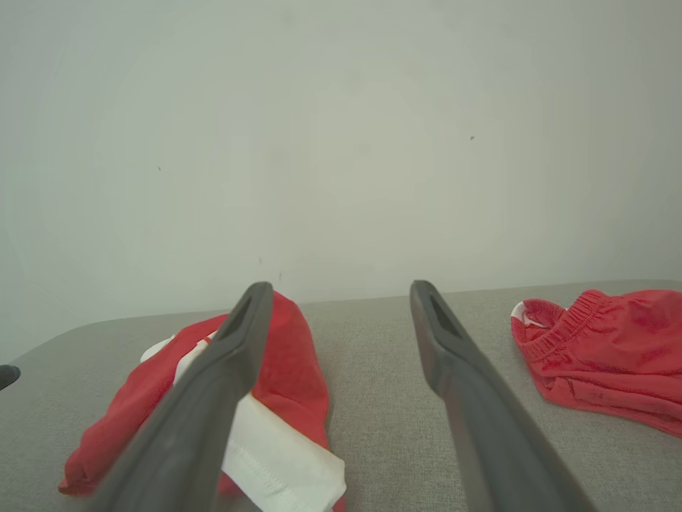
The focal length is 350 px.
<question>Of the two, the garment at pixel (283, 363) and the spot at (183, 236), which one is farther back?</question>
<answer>The more distant is the spot at (183, 236).</answer>
